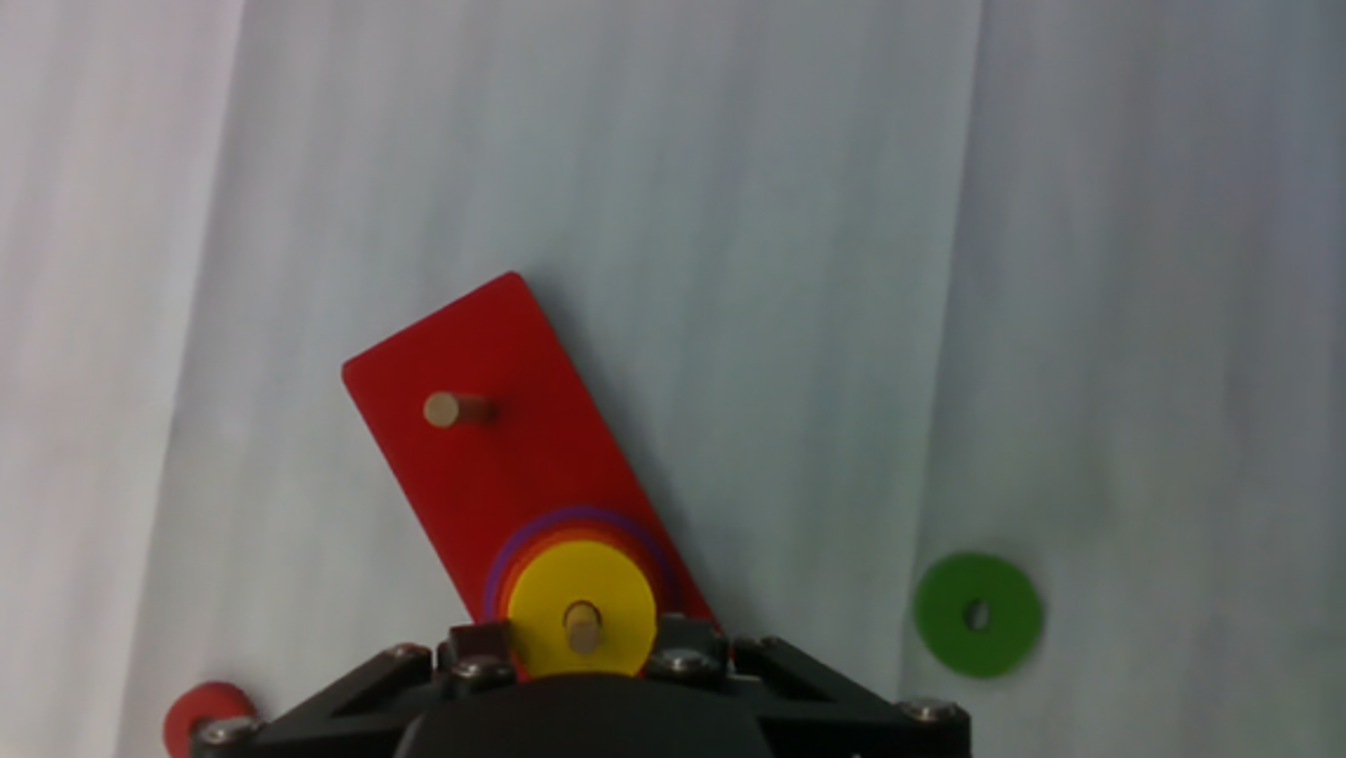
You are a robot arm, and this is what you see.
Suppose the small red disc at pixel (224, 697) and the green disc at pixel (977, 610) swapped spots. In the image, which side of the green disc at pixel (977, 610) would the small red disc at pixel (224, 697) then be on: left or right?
right
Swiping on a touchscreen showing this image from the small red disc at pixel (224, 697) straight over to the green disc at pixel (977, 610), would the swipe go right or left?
right
